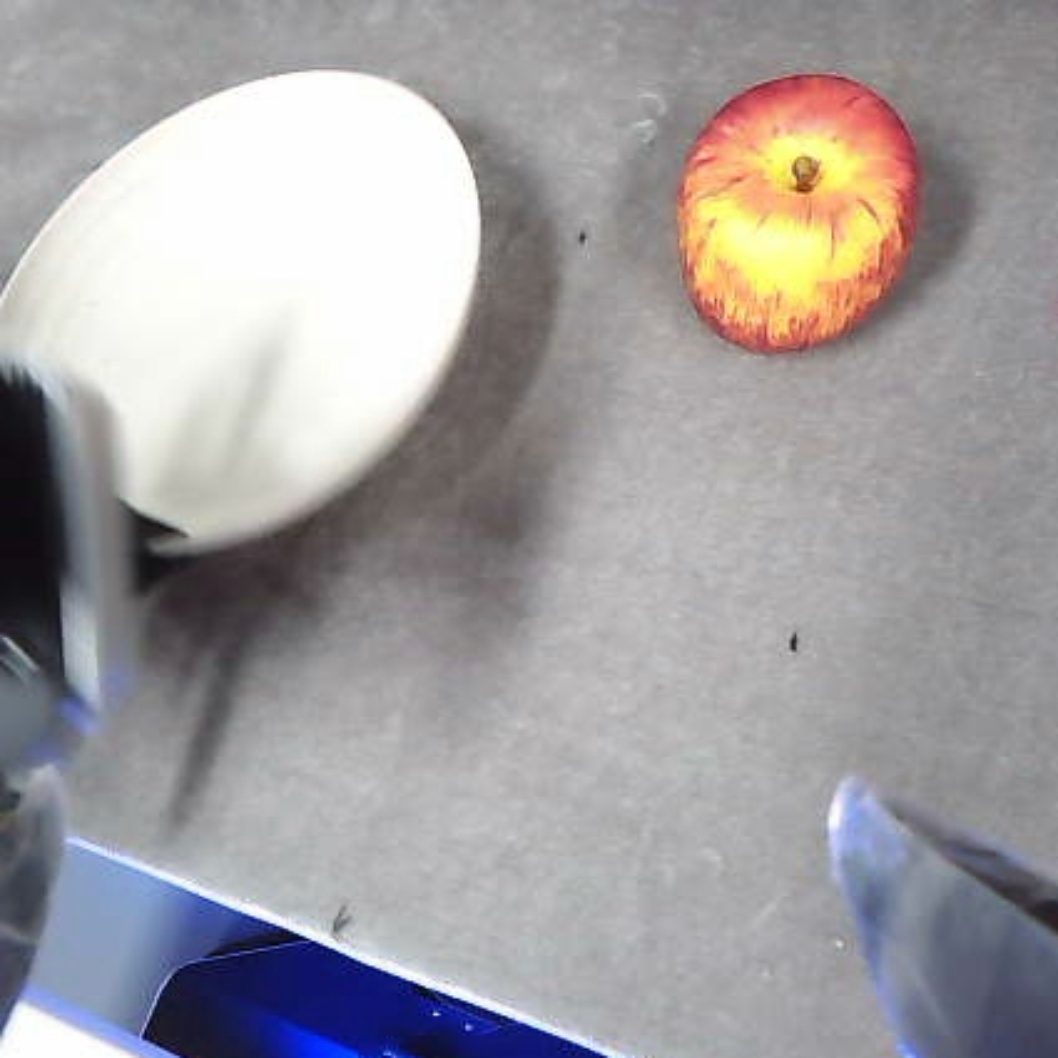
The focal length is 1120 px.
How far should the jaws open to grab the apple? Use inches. 2.5
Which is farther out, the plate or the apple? plate
